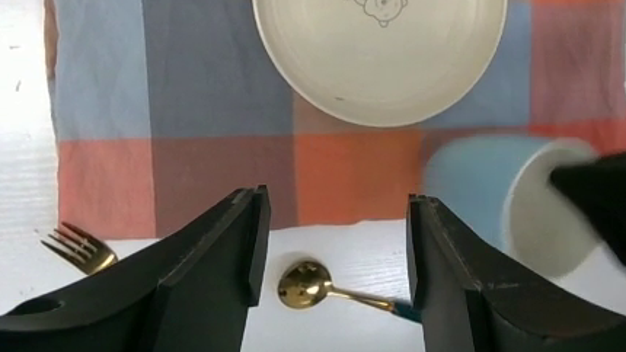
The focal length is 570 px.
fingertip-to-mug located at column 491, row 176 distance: 0.232 m
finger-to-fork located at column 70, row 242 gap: 0.314 m
